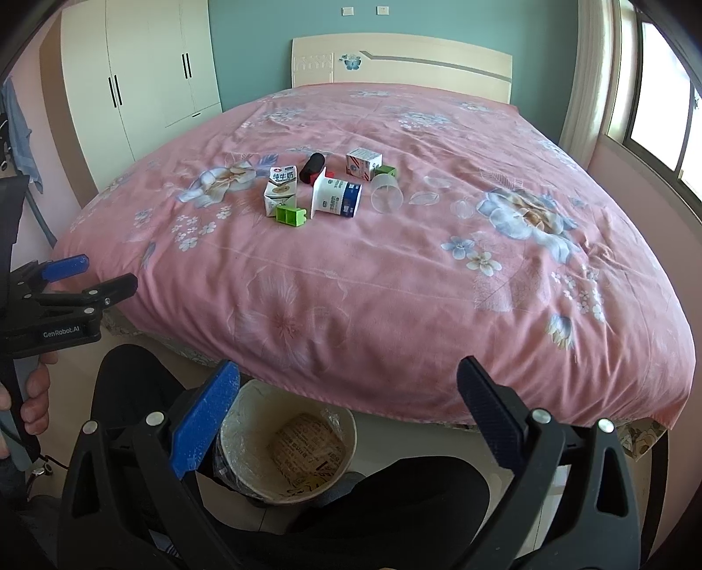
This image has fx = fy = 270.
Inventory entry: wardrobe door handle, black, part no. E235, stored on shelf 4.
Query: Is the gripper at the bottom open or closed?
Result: The gripper is open, with its two jaws far apart.
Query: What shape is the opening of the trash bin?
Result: The opening of the trash bin is round.
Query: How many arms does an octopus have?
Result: An octopus has eight arms.
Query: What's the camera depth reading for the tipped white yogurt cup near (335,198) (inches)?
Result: 13.9 inches, roughly.
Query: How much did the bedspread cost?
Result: Can't tell from the photo.
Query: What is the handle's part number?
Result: The handle's part number is E235.
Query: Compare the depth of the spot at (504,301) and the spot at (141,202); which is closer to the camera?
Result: The spot at (504,301) sits closer.
